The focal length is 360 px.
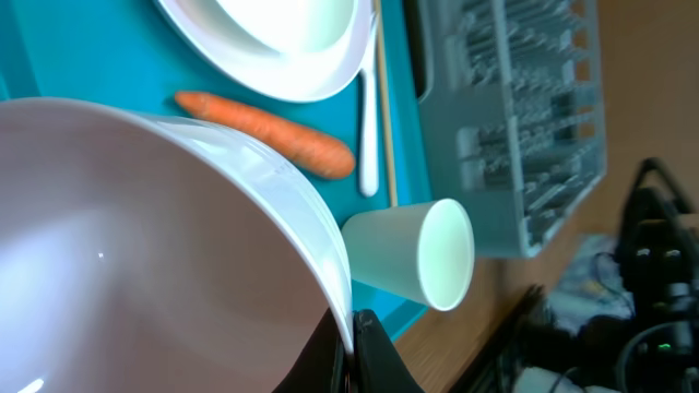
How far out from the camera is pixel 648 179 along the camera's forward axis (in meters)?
0.408

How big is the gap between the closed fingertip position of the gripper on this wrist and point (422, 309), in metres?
0.273

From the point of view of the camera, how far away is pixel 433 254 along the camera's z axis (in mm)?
243

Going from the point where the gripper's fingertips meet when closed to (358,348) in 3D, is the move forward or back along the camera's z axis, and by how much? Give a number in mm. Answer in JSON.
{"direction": "back", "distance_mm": 25}

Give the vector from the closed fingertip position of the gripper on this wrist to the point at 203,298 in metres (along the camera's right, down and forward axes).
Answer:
(-0.056, 0.006, 0.042)

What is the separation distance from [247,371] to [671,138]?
1061 mm

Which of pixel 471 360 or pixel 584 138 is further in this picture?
pixel 584 138

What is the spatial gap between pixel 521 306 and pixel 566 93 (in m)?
0.374

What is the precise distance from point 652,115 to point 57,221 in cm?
109.8

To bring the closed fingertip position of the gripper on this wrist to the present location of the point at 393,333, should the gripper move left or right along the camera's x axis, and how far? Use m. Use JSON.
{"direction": "right", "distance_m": 0.040}

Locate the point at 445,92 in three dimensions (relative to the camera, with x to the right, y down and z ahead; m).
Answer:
(0.090, -0.100, 0.337)

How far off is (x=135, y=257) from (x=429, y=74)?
0.298 metres

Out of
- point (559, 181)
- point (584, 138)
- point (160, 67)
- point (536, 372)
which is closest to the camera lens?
point (160, 67)

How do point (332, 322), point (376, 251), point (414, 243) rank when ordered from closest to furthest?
1. point (332, 322)
2. point (414, 243)
3. point (376, 251)

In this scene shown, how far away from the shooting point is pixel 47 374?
4.51 inches

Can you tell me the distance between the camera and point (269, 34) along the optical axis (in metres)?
0.236

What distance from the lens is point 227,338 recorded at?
0.135m

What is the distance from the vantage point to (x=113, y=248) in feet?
0.420

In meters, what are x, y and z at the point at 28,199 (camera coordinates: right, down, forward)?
(-0.097, 0.000, 0.106)

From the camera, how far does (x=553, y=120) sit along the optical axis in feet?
1.974

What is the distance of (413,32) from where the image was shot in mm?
342

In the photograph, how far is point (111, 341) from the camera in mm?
126

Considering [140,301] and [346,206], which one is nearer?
[140,301]

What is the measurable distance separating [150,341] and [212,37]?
0.159 metres

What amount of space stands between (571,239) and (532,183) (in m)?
0.406

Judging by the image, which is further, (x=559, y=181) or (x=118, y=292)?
(x=559, y=181)

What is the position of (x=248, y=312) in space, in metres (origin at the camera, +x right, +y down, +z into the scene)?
(-0.039, 0.044, 0.136)
